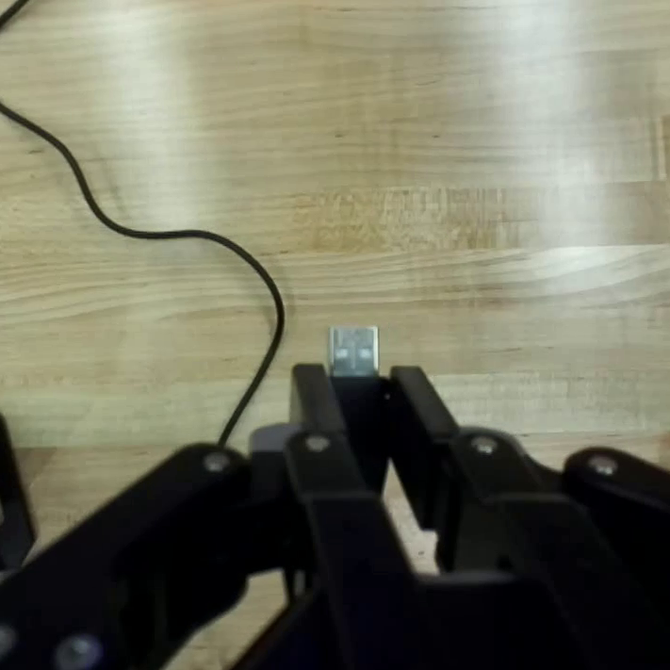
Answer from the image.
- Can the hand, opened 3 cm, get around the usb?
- Yep.
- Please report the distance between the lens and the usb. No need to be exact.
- 17 cm.
